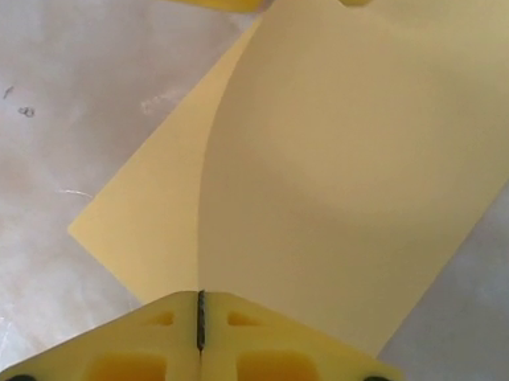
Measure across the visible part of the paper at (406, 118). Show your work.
True span ≈ 9.4 cm
Endpoints: (277, 3), (493, 197)
Apparent span = √((493 − 277)² + (197 − 3)²) = 290 px
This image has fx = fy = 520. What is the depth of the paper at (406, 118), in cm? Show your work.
Depth = focal length × true span / apparent span = 520 × 9.4 / 290 = 16.9 cm
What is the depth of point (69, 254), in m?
0.163
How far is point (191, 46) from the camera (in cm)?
17.7
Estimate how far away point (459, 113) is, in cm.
16.8
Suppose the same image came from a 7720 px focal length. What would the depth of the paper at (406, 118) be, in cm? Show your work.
Depth = focal length × true span / apparent span = 7720 × 9.4 / 290 = 250.2 cm
